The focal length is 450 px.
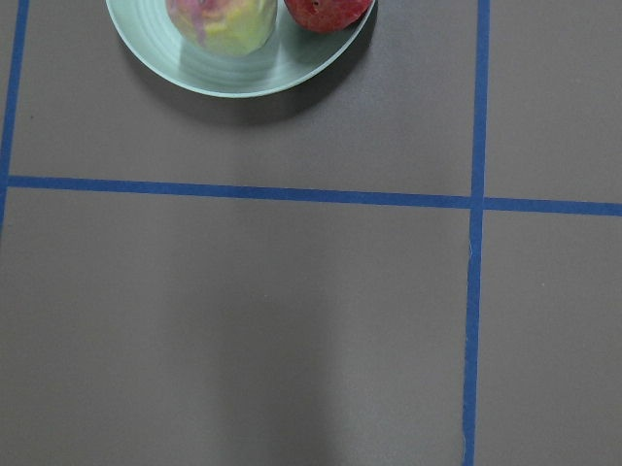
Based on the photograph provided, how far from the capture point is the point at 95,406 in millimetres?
374

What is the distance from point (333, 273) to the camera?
37.0 centimetres

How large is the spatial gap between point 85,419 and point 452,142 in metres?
0.384

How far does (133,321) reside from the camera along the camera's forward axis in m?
0.377

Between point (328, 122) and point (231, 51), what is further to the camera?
point (328, 122)

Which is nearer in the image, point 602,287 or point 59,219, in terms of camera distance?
point 602,287

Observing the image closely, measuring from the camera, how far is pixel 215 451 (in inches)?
14.43

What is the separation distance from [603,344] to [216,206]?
13.05 inches

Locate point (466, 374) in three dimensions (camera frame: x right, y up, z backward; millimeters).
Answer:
(124, -115, -359)

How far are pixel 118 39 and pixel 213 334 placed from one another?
27.0 cm

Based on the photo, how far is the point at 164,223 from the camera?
38.0cm

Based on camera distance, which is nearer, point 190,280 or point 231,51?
point 231,51

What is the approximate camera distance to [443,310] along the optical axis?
1.190 ft

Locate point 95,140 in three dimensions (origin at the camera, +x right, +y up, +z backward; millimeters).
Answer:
(-186, 79, -388)

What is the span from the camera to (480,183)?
1.204 feet

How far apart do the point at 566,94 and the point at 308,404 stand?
13.00 inches

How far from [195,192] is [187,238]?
39mm

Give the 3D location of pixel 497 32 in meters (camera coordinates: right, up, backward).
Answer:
(0.155, 0.167, -0.374)

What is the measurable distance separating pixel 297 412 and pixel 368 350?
7.6 cm

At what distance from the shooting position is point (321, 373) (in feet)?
1.199

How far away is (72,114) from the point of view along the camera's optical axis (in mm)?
390
